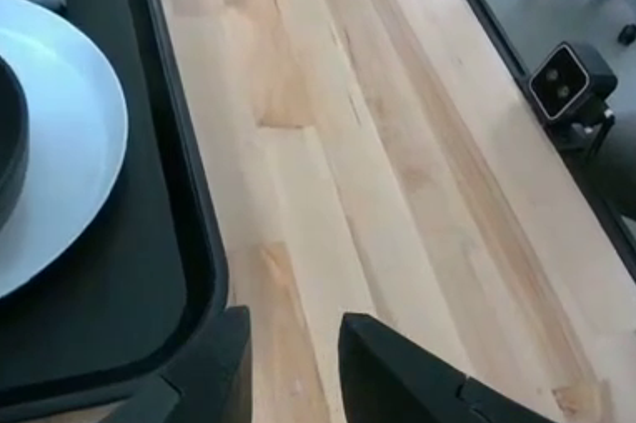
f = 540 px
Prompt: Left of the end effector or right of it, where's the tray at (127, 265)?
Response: Left.

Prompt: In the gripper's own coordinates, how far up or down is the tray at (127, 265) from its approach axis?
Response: 66 mm down.

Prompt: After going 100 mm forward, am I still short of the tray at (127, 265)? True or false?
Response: True.

